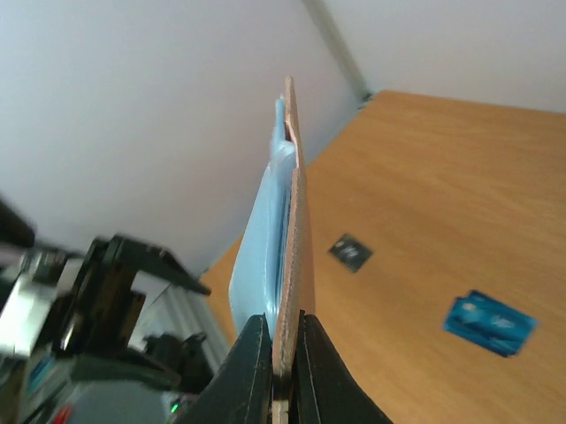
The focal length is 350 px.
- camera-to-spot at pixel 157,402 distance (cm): 69.2
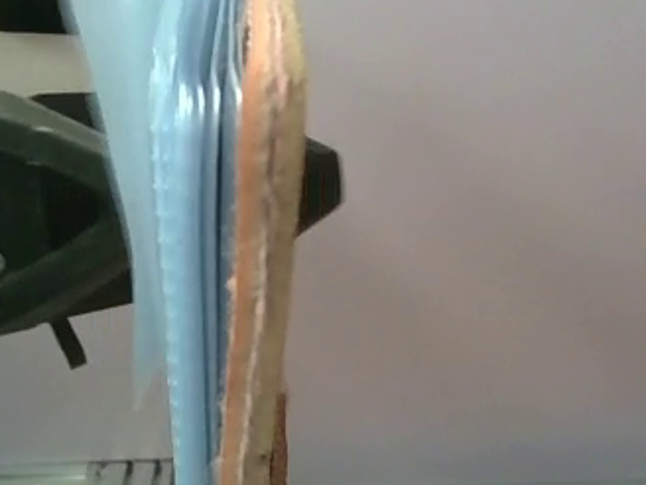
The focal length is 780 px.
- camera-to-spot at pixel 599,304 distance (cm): 70.4
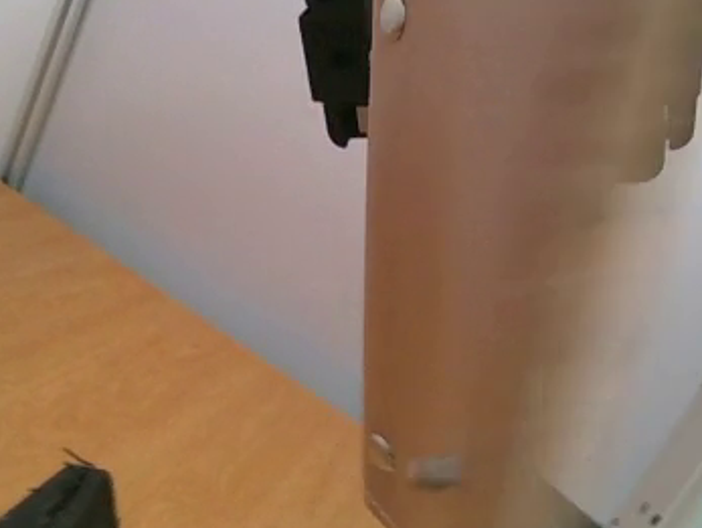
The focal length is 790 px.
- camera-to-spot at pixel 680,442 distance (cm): 50.0
